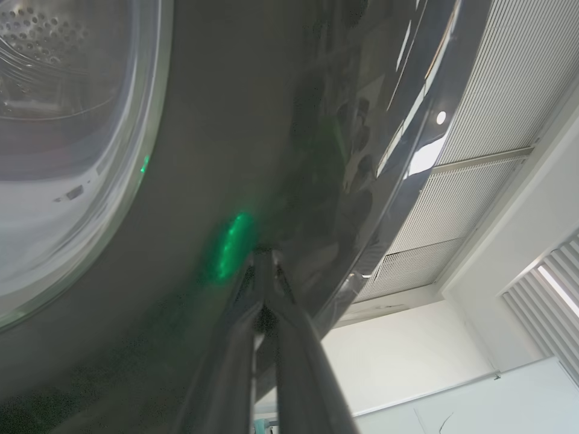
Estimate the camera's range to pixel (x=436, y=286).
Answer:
About 295.4 centimetres.
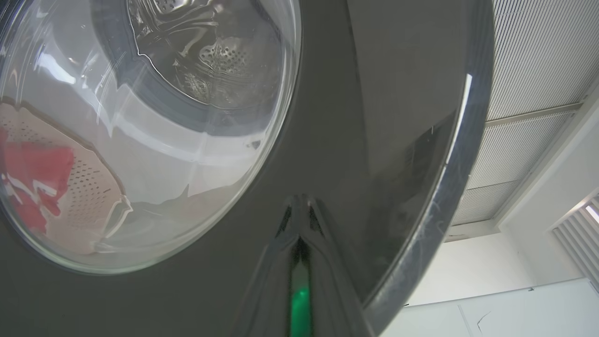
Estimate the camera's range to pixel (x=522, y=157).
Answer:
About 196.8 centimetres.
